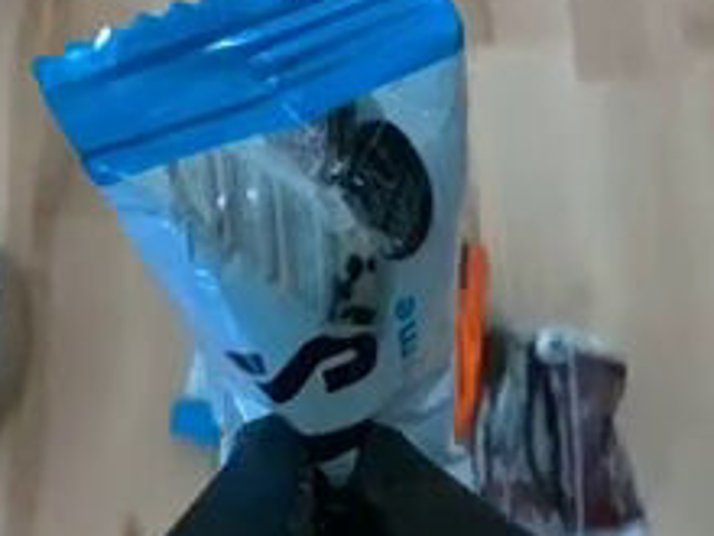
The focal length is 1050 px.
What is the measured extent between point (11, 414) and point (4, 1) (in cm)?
19.4

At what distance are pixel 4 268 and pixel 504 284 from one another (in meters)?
0.186

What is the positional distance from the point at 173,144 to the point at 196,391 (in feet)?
0.955

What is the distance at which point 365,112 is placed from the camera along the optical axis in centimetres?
9.0

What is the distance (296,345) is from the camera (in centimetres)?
9.5

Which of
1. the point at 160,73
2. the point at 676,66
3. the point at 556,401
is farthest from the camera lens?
the point at 676,66

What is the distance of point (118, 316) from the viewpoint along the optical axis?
395mm

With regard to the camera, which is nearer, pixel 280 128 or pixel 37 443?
pixel 280 128

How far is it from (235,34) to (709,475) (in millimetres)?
316

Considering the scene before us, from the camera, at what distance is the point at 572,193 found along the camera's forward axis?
0.407 metres

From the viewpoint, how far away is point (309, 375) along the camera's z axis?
0.316ft

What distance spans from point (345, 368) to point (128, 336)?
1.006 feet

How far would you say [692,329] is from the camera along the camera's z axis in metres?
0.384

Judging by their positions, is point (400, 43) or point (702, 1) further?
point (702, 1)

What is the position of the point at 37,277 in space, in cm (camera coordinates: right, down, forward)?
(-12.6, 0.4, 40.3)

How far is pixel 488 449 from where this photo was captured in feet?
1.152

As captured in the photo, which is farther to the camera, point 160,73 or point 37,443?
point 37,443

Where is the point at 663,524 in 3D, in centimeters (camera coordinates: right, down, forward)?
(9.9, 8.4, 35.7)

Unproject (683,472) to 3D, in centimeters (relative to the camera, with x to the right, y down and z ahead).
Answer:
(10.7, 6.8, 36.3)

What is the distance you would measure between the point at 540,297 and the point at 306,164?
310 mm

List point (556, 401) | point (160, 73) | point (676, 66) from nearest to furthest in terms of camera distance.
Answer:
point (160, 73) < point (556, 401) < point (676, 66)

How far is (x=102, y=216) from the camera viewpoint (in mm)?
413

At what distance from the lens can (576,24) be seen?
438 millimetres
